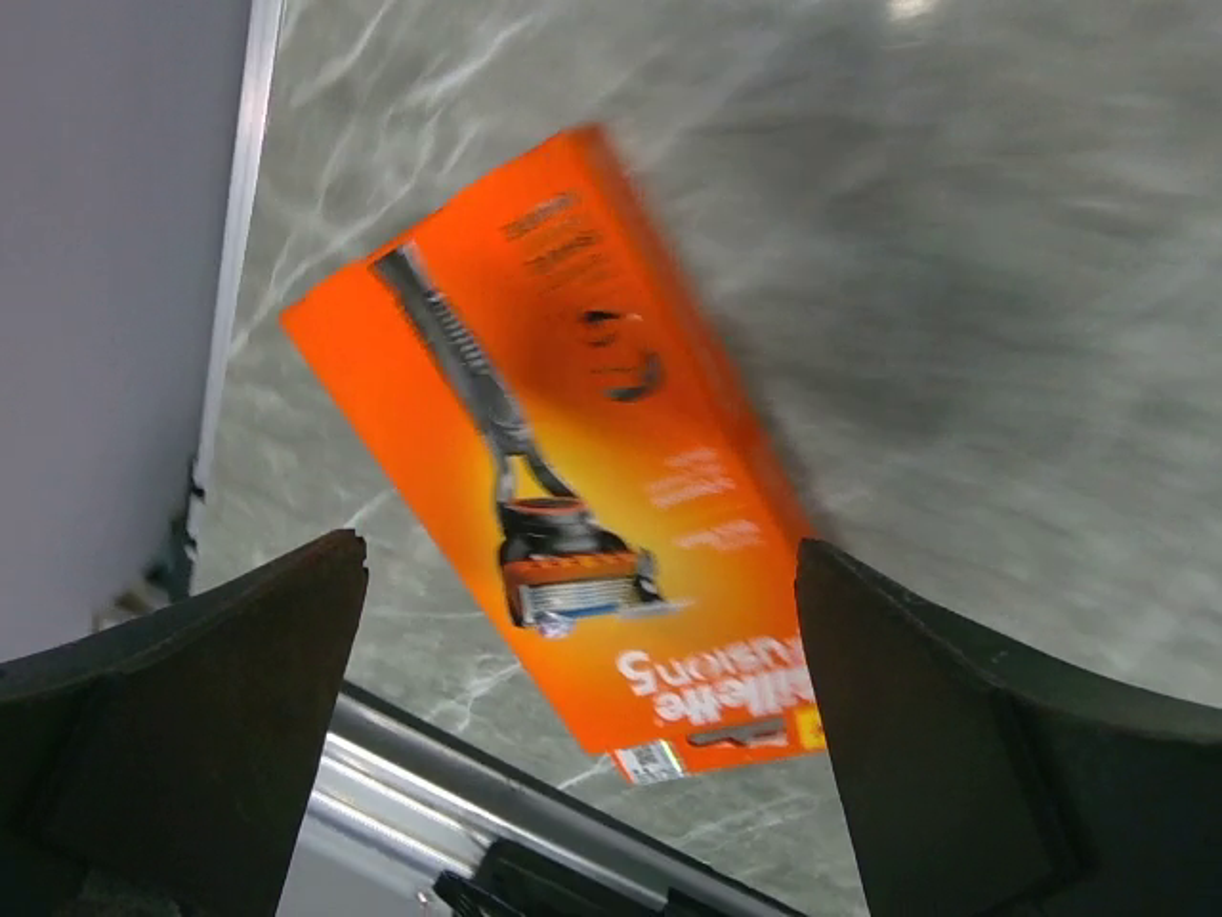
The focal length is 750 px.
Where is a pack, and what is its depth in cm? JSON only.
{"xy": [575, 461], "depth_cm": 20.4}
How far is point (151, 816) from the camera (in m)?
0.081
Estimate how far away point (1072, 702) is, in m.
0.072
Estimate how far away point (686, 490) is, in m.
0.200
